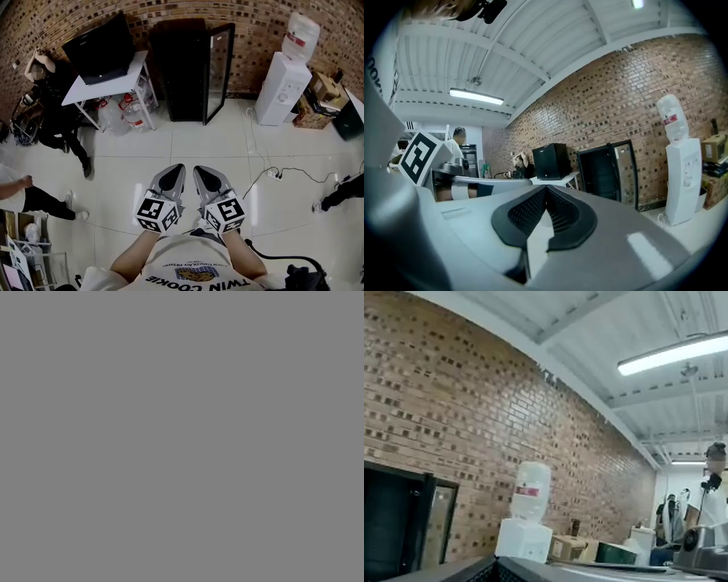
Does pixel x=586, y=360 sit beyond the 2 metres mark from the camera? Return JSON. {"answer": true}
Depth to pixel x=497, y=482, please. Give it in m. Return JSON. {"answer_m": 1.38}
How far into the scene is pixel x=479, y=305, counting from the camera (m)? Return JSON. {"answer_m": 1.53}
Estimate how far from the lens pixel x=594, y=499 is. Give it in m. Return JSON. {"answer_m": 2.44}
Report the depth value at pixel x=588, y=439. Give it in m. Return JSON. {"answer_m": 2.46}
